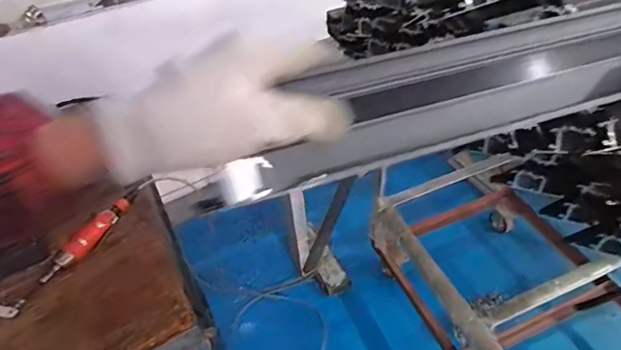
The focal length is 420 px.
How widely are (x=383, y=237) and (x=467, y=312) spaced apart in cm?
36.4

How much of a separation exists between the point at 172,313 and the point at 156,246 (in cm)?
16.8

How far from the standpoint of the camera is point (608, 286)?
52.02 inches

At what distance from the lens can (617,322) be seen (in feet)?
4.540

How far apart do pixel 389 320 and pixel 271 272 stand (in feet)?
1.535

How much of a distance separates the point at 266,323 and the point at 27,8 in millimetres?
1240

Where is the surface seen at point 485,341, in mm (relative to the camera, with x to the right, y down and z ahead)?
(437, 416, 1060)

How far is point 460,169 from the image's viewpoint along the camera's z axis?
4.711ft

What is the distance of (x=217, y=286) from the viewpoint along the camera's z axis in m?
1.627

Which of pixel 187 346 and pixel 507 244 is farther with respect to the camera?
pixel 507 244

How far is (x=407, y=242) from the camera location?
1.301 meters

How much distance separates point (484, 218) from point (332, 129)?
1595 millimetres

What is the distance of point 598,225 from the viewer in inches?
18.93

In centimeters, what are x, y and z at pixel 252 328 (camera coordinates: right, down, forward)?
(-20.8, 55.3, 152.3)

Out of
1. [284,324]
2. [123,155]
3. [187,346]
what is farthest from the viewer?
[284,324]

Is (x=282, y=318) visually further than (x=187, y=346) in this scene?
Yes

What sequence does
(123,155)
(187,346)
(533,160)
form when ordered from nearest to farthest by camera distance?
(123,155), (533,160), (187,346)

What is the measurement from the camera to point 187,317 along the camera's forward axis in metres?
0.752

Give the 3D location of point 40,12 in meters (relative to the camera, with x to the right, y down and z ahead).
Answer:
(-0.766, -0.460, 1.201)

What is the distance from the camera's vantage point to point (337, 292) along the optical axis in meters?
1.570

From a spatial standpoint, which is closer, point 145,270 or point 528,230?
point 145,270

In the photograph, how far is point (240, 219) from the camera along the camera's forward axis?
1.715 meters

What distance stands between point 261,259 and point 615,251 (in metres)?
1.334
